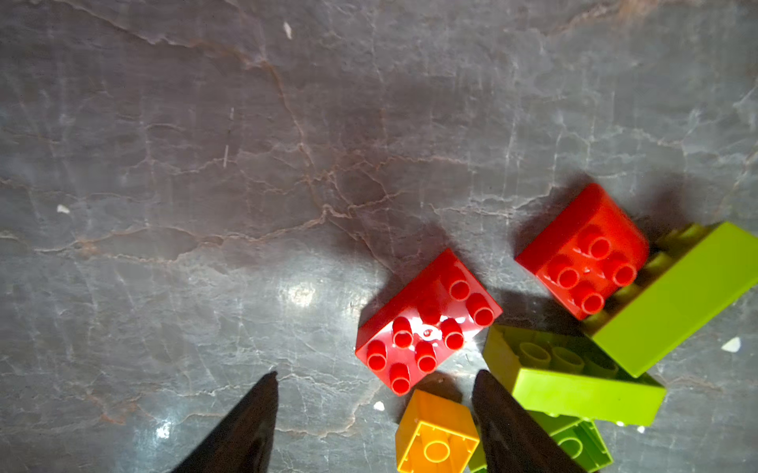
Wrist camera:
1. How far must I push the gripper forward so the fingertips line up with the red oblong plastic brick seen at [585, 257] (cm)?
Approximately 3.5 cm
2. Determine the lateral and vertical displacement of the end effector required to align it with the lime oblong brick seen at [596, 393] in the end effector's frame. Report lengths in cm.
Right 9.5 cm / down 2.0 cm
3. how far forward must the claw go to be level with the lime oblong brick seen at [596, 393]
Report lengths in cm.
Approximately 1.1 cm
4. lateral offset of the red oblong plastic brick seen at [585, 257] from the gripper fingers (cm)?
Right 9.0 cm
5. How much up-down offset separates the red oblong plastic brick seen at [585, 257] from the TCP's approach line in the tool frame (cm)?
Up 2.9 cm
